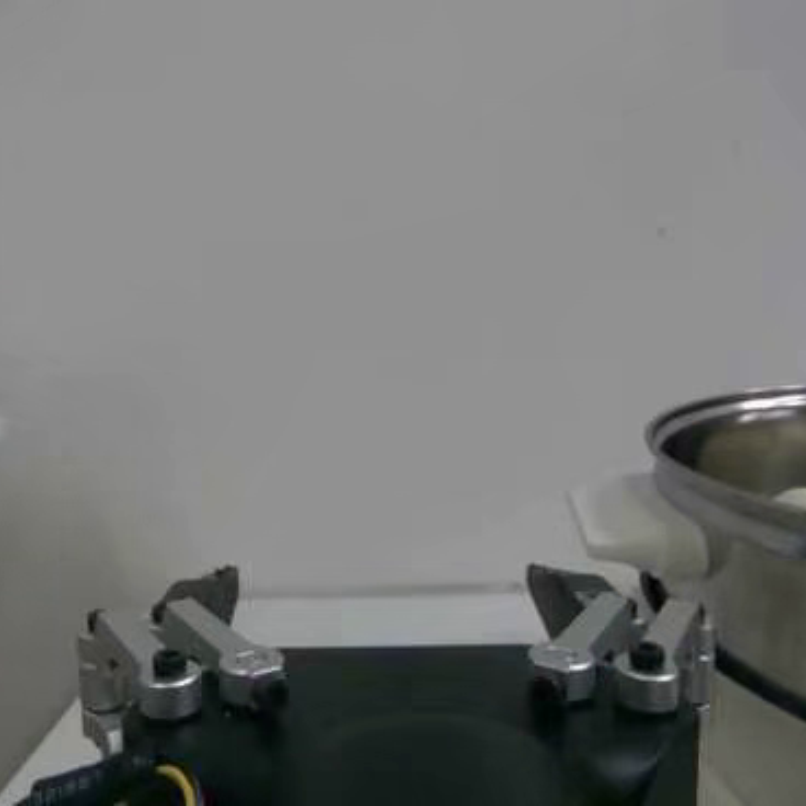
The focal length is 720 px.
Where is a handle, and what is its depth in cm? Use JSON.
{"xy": [631, 526], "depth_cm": 29.5}
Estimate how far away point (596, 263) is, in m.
0.622
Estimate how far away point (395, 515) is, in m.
0.688
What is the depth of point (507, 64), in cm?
59.9
